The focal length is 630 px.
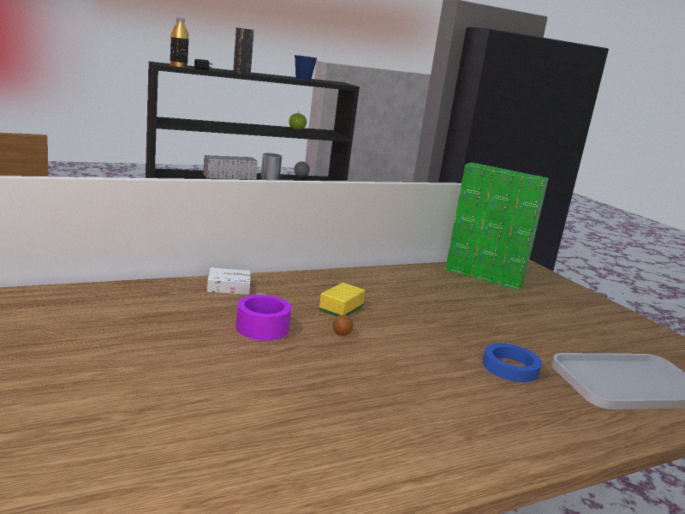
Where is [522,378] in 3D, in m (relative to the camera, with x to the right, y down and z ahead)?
(0.325, 0.218, 1.141)

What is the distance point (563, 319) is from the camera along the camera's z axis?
1456 millimetres

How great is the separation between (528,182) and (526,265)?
0.695ft

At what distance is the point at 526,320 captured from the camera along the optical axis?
4.665 feet

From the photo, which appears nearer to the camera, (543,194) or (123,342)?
(123,342)

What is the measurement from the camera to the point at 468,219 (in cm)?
162.3

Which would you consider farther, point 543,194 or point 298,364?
point 543,194

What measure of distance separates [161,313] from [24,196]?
373 millimetres

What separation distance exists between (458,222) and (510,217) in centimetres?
13.4

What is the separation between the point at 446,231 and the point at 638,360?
67.1 centimetres

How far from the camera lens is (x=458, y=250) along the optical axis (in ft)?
5.430

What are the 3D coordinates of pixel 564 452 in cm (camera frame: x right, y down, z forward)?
(33.3, 29.3, 95.1)

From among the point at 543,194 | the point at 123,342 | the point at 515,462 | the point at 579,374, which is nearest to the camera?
the point at 515,462

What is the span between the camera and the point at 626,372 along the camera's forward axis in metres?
1.231

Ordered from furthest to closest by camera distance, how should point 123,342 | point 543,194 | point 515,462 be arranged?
point 543,194, point 123,342, point 515,462

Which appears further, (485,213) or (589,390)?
(485,213)

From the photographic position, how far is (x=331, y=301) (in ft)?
4.292

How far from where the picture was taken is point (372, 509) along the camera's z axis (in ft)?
2.567

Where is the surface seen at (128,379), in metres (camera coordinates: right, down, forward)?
(-0.335, 0.190, 0.989)

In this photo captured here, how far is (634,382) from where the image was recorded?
3.917 ft

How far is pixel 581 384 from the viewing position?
1131mm

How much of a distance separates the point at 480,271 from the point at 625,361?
454 millimetres

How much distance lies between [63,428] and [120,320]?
0.339 metres
